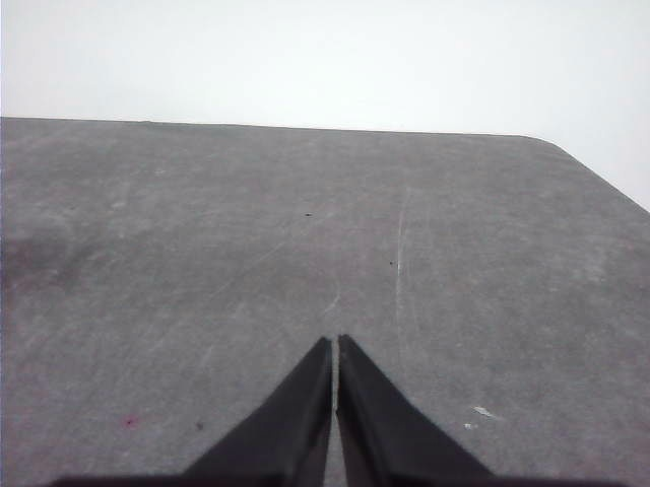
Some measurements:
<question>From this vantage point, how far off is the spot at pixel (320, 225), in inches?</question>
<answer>17.3 in</answer>
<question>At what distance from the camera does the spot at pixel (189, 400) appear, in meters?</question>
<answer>0.257 m</answer>
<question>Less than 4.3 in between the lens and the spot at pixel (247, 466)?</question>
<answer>yes</answer>
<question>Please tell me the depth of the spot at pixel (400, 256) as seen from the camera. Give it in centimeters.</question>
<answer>40.2 cm</answer>
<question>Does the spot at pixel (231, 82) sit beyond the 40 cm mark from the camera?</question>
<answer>yes</answer>
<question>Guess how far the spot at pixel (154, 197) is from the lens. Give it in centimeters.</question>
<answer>47.1 cm</answer>
